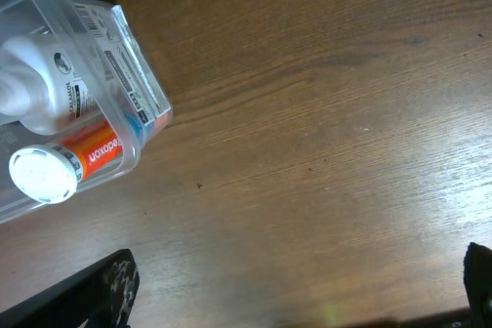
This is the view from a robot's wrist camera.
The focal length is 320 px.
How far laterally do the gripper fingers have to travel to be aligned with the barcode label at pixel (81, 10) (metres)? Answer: 0.141 m to the left.
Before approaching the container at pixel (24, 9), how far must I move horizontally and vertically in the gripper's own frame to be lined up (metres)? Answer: 0.170 m to the left, 0.070 m up.
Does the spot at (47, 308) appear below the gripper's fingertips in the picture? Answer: Yes.
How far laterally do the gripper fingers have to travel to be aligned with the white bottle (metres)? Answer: 0.153 m to the left.
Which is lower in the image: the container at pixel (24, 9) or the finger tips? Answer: The finger tips.
